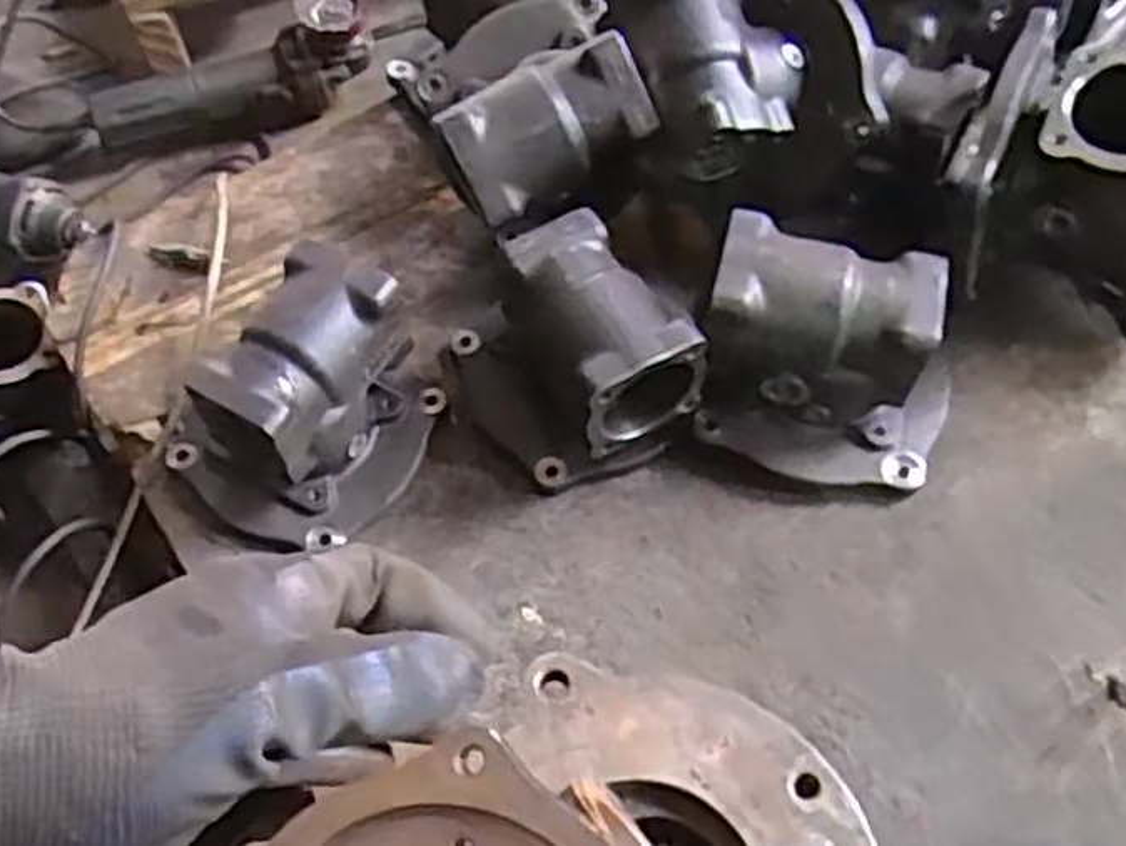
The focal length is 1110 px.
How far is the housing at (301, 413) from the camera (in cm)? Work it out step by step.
Endpoints: (396, 278), (205, 505)
Physical span ≈ 18.0 cm
Span in pixels = √((396 - 205)² + (505 - 278)²) = 297 px
Distance from the camera = focal length × physical span / span in pixels = 1110 × 18.0 / 297 = 67.3 cm
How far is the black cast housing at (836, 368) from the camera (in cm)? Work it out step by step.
Endpoints: (821, 240), (821, 485)
Physical span ≈ 14.3 cm
Span in pixels = 485 - 240 = 245 px
Distance from the camera = focal length × physical span / span in pixels = 1110 × 14.3 / 245 = 64.8 cm
